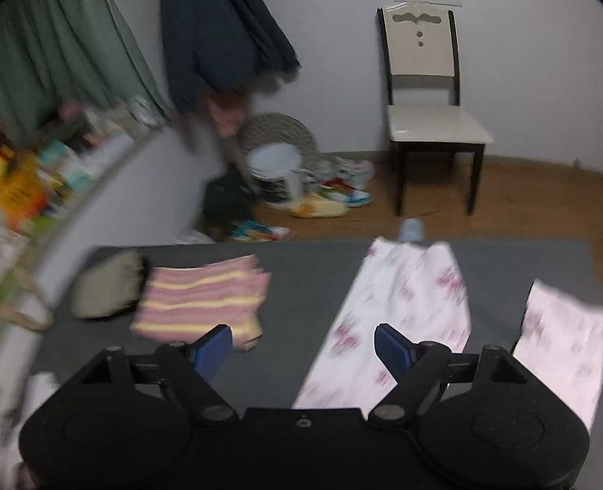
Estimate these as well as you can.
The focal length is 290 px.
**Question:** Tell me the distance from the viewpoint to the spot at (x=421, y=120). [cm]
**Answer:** 107.3 cm

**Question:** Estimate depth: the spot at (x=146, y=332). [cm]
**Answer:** 49.3 cm

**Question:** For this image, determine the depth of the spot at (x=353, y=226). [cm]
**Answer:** 126.5 cm

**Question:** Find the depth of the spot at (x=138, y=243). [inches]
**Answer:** 41.0 in

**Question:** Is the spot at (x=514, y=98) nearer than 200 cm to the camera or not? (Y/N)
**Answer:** Y

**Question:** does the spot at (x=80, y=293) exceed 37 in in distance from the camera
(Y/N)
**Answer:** N

